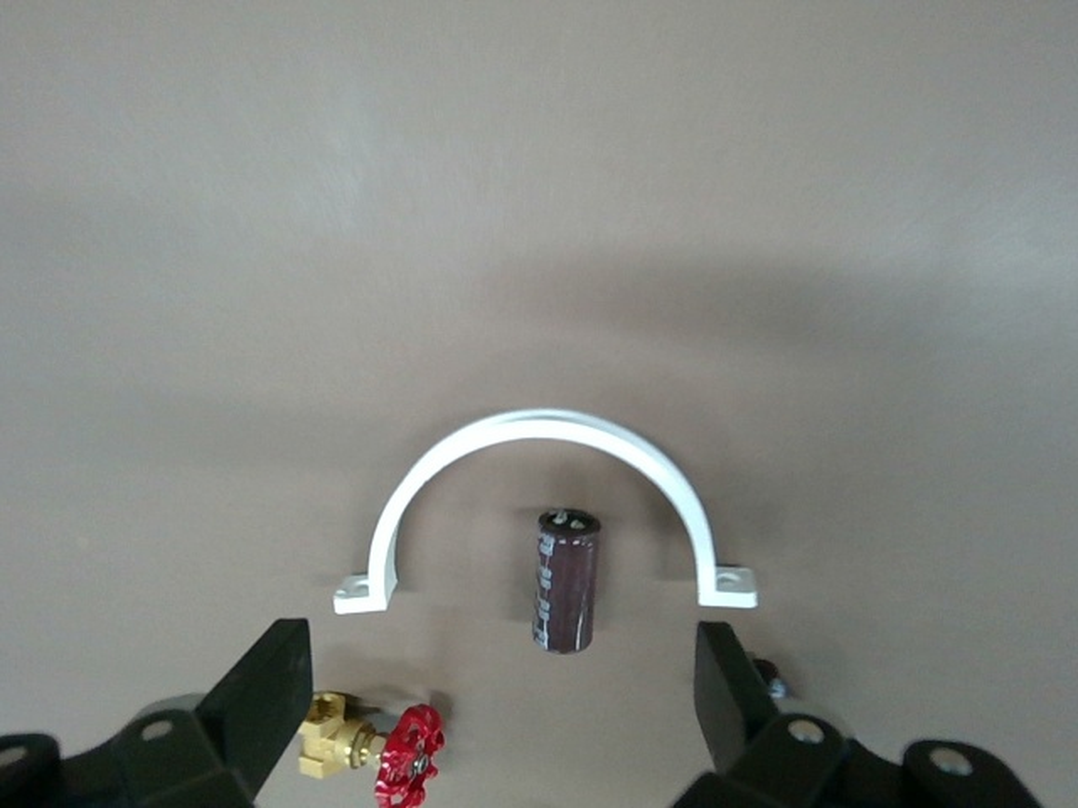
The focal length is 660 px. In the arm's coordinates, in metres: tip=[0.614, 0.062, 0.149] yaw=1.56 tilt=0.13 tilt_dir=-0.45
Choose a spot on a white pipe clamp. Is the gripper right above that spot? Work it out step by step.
White pipe clamp: at (539, 430)
Spot straight below the gripper: (540, 475)
Error right in the picture ~ 0.002 m
Error up in the picture ~ 0.028 m
Picture right, in the arm's axes = (cos(yaw), sin(yaw)) = (cos(1.56), sin(1.56)) = (0.011, 1.000)
Picture up, in the arm's axes = (-sin(yaw), cos(yaw)) = (-1.000, 0.011)
Move = error right * picture right + error up * picture up = 0.002 * (0.011, 1.000) + 0.028 * (-1.000, 0.011) = (-0.028, 0.002) m
New position = tip + move = (0.614, 0.062) + (-0.028, 0.002) = (0.586, 0.064) m
Distance to move = sqrt((-0.028)**2 + 0.002**2) = 0.028 m
Lined up (within 0.02 m)? 0.028 >= 0.02, so no
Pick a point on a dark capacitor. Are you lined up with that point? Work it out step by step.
Dark capacitor: at (566, 578)
Spot straight below the gripper: (540, 475)
Error right in the picture ~ 0.013 m
Error up in the picture ~ -0.042 m
Picture right, in the arm's axes = (cos(yaw), sin(yaw)) = (cos(1.56), sin(1.56)) = (0.011, 1.000)
Picture up, in the arm's axes = (-sin(yaw), cos(yaw)) = (-1.000, 0.011)
Move = error right * picture right + error up * picture up = 0.013 * (0.011, 1.000) + (-0.042) * (-1.000, 0.011) = (0.042, 0.013) m
New position = tip + move = (0.614, 0.062) + (0.042, 0.013) = (0.656, 0.075) m
Distance to move = sqrt(0.042**2 + 0.013**2) = 0.044 m
Lined up (within 0.02 m)? 0.044 >= 0.02, so no
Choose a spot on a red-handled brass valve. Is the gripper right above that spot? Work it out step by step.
Red-handled brass valve: at (383, 748)
Spot straight below the gripper: (540, 475)
Error right in the picture ~ -0.076 m
Error up in the picture ~ -0.126 m
Picture right, in the arm's axes = (cos(yaw), sin(yaw)) = (cos(1.56), sin(1.56)) = (0.011, 1.000)
Picture up, in the arm's axes = (-sin(yaw), cos(yaw)) = (-1.000, 0.011)
Move = error right * picture right + error up * picture up = -0.076 * (0.011, 1.000) + (-0.126) * (-1.000, 0.011) = (0.125, -0.077) m
New position = tip + move = (0.614, 0.062) + (0.125, -0.077) = (0.739, -0.015) m
Distance to move = sqrt(0.125**2 + (-0.077)**2) = 0.147 m
Lined up (within 0.02 m)? 0.147 >= 0.02, so no
